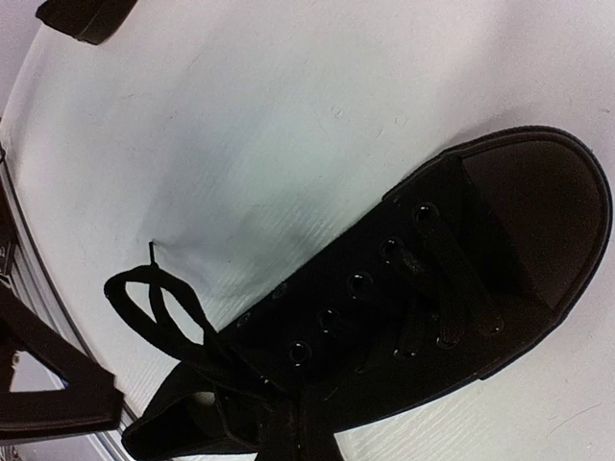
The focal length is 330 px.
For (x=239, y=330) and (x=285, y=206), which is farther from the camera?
(x=285, y=206)

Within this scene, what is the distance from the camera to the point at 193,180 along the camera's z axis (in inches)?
7.79

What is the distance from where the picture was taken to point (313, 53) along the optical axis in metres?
0.166

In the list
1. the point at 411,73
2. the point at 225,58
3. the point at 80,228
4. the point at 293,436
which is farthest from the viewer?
the point at 80,228

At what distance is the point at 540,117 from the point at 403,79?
0.234 ft

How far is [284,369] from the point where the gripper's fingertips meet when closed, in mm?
19

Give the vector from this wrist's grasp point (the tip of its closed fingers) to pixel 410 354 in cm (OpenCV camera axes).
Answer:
(3.8, -0.6, 1.7)

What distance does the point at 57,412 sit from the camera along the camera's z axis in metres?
0.070

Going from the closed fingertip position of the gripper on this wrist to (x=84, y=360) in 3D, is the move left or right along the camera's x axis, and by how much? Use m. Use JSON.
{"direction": "left", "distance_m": 0.072}

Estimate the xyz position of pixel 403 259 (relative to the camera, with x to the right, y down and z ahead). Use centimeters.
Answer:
(3.4, 1.0, 10.7)

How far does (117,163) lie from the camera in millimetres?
229

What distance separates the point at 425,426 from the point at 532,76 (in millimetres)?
187

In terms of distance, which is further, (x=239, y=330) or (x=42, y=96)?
(x=42, y=96)

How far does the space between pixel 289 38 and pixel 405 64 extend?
7.0cm

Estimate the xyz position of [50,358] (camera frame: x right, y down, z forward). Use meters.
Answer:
(-0.079, 0.040, 0.079)

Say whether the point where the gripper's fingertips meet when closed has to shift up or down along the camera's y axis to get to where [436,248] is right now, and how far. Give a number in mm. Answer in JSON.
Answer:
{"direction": "up", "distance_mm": 46}

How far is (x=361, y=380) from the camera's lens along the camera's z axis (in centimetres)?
12.0

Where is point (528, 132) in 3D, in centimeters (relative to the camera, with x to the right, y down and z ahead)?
(8.0, -3.5, 9.4)

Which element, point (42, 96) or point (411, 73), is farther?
point (42, 96)

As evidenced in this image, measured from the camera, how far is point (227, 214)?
188 millimetres

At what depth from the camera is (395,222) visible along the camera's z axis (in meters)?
0.113

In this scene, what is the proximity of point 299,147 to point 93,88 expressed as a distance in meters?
0.225

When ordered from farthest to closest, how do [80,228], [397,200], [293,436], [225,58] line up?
1. [80,228]
2. [225,58]
3. [397,200]
4. [293,436]

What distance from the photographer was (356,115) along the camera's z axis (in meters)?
0.158

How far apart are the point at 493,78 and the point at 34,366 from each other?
525 mm

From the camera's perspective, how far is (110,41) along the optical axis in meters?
0.241

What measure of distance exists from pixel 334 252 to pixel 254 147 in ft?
0.289
